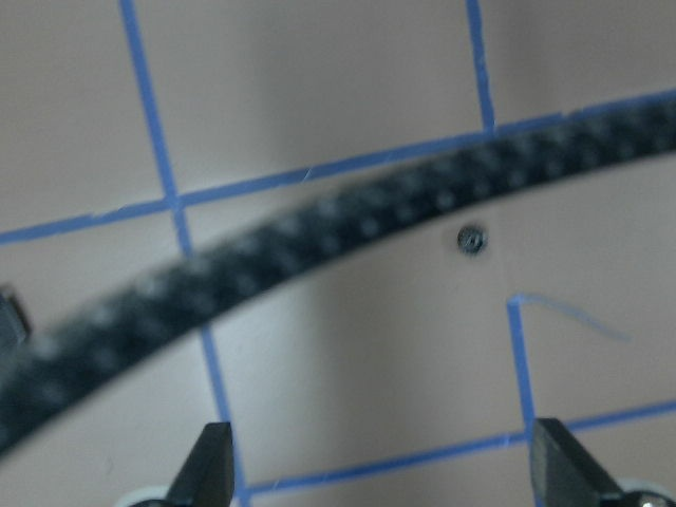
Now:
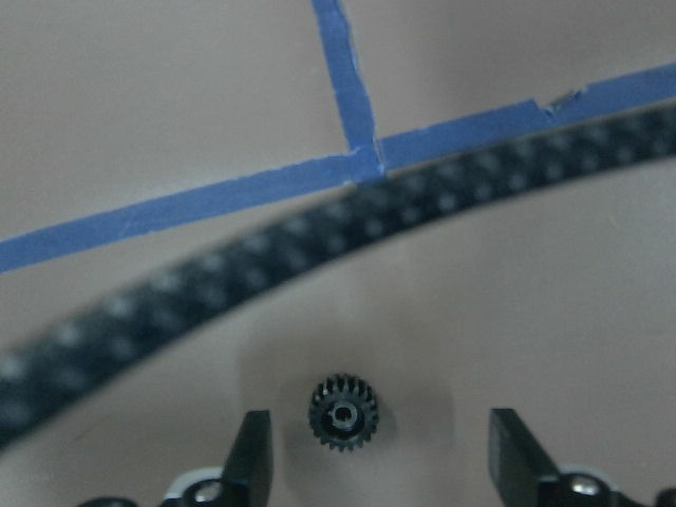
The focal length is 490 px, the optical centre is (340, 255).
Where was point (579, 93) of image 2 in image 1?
[579, 111]
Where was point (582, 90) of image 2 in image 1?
[581, 109]
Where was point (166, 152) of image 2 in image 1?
[406, 128]
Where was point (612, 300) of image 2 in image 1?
[586, 201]
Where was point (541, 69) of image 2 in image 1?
[564, 102]
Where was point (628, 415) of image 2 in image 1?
[590, 252]
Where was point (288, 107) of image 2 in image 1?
[458, 112]
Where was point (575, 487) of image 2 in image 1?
on the gripper
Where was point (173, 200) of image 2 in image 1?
[407, 149]
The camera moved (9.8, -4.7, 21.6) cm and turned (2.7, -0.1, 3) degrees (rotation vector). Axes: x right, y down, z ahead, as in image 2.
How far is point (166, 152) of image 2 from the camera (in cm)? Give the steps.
Match in image 1: (406, 128)
Lens distortion: small
Corrected for the turn = (406, 128) rotated by (-2.7, 0.1, -3) degrees = (400, 149)
Shift in x = 400 − 166 = 234 px
Pixels from centre = 400 − 340 = 60 px
Depth = (focal length × move right − pixels from centre × move ahead) ÷ shift = (490 × 9.8 − 60 × 21.6) ÷ 234 = (4802 − 1296) ÷ 234 = 3506 ÷ 234 = 15.0 cm
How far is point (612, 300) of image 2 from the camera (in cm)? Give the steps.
Match in image 1: (586, 201)
Lens distortion: small
Corrected for the turn = (586, 201) rotated by (-2.7, 0.1, -3) degrees = (583, 211)
Shift in y = 211 − 300 = -89 px
Pixels from centre = 211 − 255 = -44 px
Depth = (focal length × move down − pixels from centre × move ahead) ÷ shift = (490 × (-4.7) − (-44) × 21.6) ÷ (-89) = (-2303 − (-950.4)) ÷ (-89) = -1352.6 ÷ (-89) = 15.2 cm
